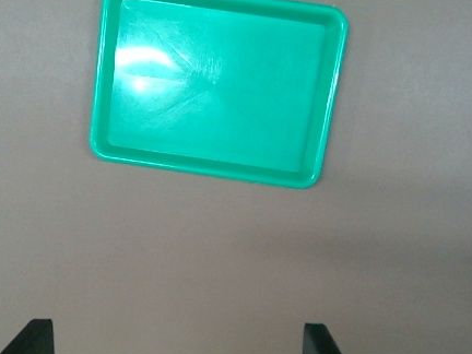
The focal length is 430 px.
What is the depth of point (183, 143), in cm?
63.3
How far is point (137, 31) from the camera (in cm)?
60.3
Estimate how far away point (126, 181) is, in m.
0.647
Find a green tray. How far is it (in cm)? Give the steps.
Position in the image: (215, 80)
Edge pixels: (96, 66), (333, 100)
Span in the image = √((333 - 96)² + (100 - 66)²) = 239 px
Physical span ≈ 33.5 cm
Distance = focal length × physical span / span in the image = 430 × 33.5 / 239 = 60.3 cm
